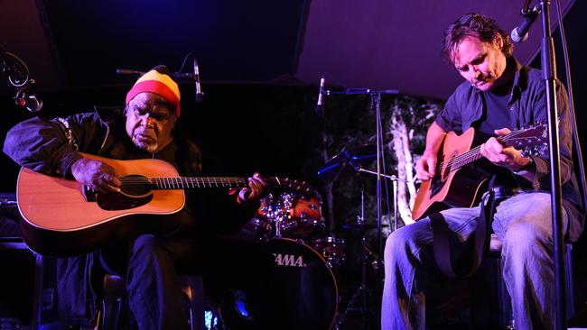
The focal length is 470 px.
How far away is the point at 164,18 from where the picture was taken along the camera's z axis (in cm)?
539

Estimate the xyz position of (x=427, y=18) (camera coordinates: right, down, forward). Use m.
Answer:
(1.48, -1.62, 5.20)

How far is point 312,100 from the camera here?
26.8 ft

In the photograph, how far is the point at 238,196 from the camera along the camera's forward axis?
3.41 meters

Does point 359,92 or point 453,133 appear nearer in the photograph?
point 453,133

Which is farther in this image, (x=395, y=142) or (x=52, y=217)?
(x=395, y=142)

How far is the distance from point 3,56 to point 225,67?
339 cm

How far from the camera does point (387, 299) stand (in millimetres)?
2787

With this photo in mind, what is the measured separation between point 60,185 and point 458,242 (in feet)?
7.87

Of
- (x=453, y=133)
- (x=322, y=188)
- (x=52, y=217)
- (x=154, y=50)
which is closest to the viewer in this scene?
(x=52, y=217)

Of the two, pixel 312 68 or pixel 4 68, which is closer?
pixel 4 68

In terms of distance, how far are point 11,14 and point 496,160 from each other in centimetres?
494

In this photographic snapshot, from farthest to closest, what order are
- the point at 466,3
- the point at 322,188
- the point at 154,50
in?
the point at 322,188, the point at 154,50, the point at 466,3

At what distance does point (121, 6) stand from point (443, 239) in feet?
13.9

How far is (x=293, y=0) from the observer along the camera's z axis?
17.5 ft

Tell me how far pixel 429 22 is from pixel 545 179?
326cm

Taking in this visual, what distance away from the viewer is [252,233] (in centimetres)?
456

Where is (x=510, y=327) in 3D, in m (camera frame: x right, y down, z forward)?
(1.76, 1.32, 3.82)

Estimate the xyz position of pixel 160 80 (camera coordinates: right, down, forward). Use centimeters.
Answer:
(-99, -63, 351)

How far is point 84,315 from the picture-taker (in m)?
2.87

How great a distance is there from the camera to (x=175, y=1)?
5156 millimetres

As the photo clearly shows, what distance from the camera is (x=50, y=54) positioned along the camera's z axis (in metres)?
5.50

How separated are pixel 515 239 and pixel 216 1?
4.16m
